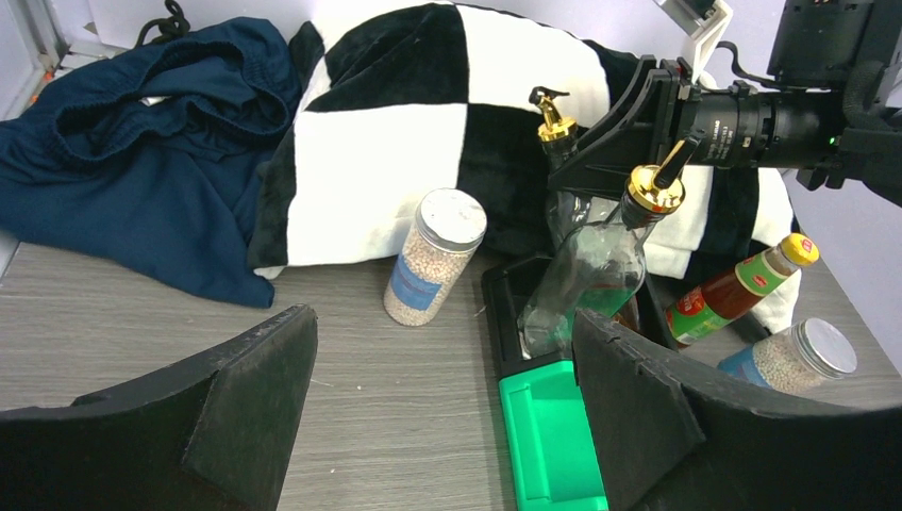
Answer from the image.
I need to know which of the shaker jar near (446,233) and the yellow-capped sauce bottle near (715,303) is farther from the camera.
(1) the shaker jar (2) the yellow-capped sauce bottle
2
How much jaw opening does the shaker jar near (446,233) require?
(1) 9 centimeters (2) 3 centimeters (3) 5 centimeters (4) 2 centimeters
3
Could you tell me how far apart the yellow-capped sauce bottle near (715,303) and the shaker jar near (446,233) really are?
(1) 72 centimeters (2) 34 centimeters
2
